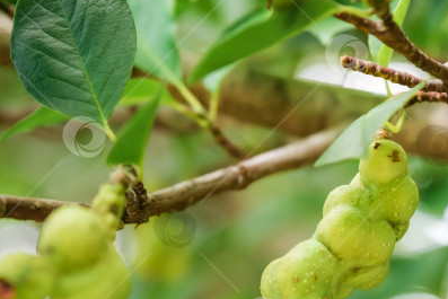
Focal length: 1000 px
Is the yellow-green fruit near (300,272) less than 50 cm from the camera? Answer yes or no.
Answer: yes
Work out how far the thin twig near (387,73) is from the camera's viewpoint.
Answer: 27.4 cm
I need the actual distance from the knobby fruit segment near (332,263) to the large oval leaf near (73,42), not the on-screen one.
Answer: 10.0 cm
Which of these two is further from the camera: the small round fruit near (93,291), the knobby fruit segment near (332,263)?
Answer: the knobby fruit segment
